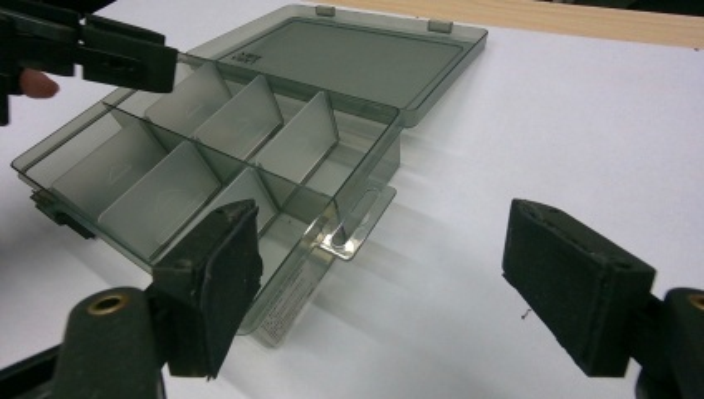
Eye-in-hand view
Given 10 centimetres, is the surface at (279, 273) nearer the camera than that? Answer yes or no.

No

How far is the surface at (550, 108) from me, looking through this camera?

Roughly 0.228 metres.

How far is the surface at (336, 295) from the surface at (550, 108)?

Approximately 0.178 metres.

